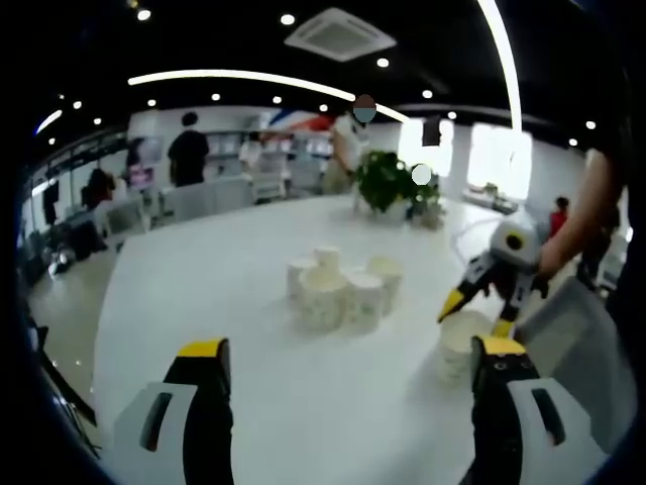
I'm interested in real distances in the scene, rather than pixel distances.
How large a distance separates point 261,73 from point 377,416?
4072 mm

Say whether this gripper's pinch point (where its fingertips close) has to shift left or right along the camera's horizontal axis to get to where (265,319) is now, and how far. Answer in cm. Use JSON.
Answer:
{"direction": "left", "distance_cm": 12.9}

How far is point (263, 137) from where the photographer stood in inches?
180.32

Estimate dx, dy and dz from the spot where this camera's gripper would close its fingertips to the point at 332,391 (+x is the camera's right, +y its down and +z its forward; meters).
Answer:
(-0.011, 0.124, 0.097)

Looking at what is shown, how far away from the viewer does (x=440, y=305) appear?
39.3 cm

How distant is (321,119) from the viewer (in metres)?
5.41

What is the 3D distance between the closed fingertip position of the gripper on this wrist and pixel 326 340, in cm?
20.2

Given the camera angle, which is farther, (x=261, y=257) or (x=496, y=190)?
(x=496, y=190)

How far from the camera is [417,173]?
82.2 centimetres

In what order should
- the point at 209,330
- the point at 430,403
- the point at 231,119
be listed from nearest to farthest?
the point at 430,403
the point at 209,330
the point at 231,119

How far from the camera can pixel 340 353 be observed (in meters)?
0.28

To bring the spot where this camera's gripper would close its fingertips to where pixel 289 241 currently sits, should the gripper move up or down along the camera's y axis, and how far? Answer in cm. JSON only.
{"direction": "up", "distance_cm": 7.0}

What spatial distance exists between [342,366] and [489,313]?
1.051 feet

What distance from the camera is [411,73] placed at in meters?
2.81

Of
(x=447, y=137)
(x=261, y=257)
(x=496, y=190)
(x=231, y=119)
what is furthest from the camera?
(x=447, y=137)

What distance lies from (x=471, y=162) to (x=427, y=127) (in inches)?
126.88

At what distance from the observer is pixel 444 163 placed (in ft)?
15.68

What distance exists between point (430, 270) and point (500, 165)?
5090mm

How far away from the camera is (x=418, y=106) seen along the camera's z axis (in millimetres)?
4009

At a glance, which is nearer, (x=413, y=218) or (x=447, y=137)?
(x=413, y=218)

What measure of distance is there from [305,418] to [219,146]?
530.7 centimetres

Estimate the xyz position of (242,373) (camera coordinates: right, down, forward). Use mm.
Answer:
(-134, 165, 227)

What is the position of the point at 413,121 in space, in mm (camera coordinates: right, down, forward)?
(1924, -3508, 5017)

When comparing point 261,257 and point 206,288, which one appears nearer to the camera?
point 206,288

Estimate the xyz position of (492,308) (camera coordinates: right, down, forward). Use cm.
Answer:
(32.0, 13.0, 37.3)

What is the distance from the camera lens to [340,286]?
0.31 metres

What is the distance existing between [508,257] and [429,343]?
0.18m
